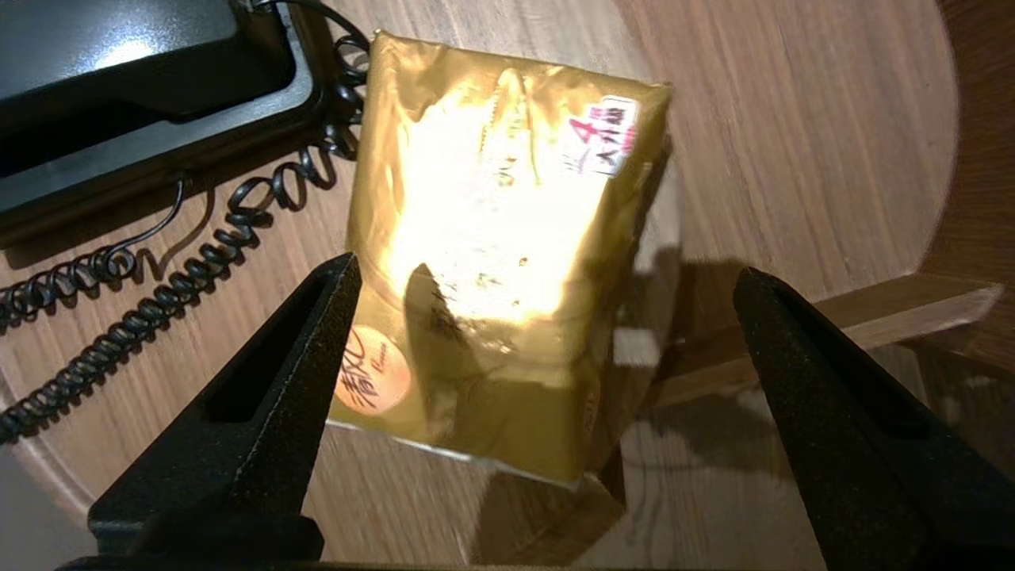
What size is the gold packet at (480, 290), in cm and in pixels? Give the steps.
Actual span ~ 12.6 cm
Opposite edges: (450, 454), (523, 59)
Span in pixels = sqrt((523 - 450)**2 + (454 - 59)**2) = 402 px
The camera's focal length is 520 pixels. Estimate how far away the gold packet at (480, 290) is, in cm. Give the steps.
Depth = focal length * actual span / span in pixels = 520 * 12.6 / 402 = 16.3 cm
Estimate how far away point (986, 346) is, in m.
0.225
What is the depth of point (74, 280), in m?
0.254
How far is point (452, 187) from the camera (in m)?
0.160
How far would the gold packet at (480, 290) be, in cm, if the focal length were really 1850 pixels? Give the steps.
Depth = focal length * actual span / span in pixels = 1850 * 12.6 / 402 = 58.0 cm
